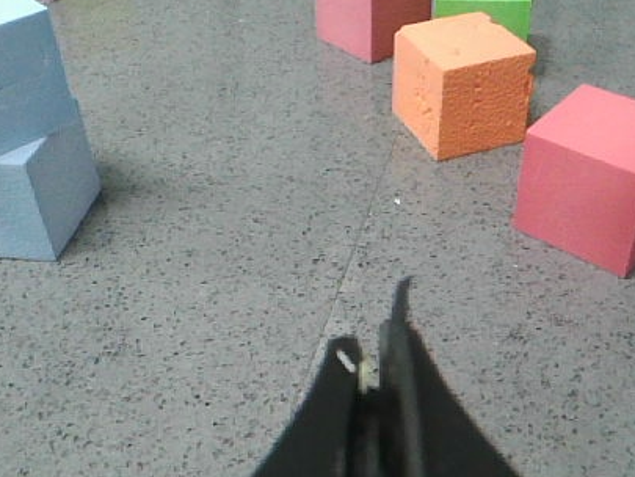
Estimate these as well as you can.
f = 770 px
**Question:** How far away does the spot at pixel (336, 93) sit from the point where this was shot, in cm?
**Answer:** 51.1

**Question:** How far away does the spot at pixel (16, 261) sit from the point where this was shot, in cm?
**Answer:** 39.7

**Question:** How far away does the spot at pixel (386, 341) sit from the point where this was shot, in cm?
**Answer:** 11.2

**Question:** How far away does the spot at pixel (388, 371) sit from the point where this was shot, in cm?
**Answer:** 10.2

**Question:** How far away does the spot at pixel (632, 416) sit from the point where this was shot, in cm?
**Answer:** 30.7

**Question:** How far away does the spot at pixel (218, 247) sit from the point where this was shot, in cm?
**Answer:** 39.6

